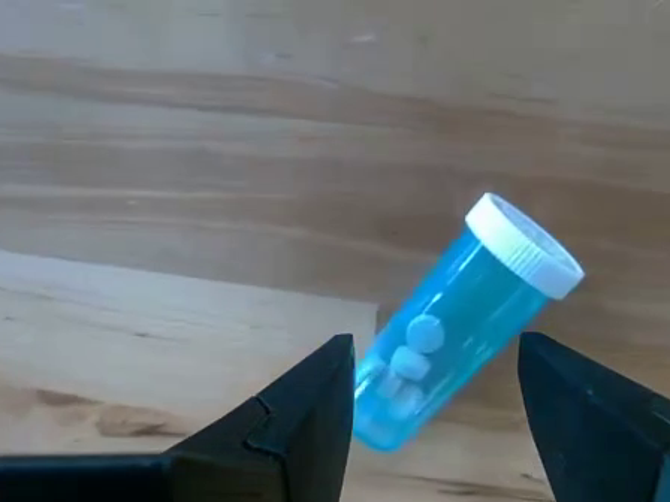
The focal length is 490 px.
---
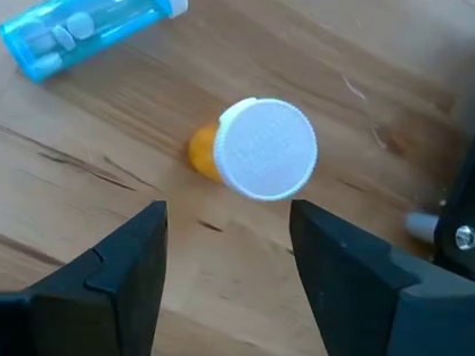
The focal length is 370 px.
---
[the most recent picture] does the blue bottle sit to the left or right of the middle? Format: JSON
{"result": "left"}
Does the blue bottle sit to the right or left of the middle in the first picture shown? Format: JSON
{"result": "right"}
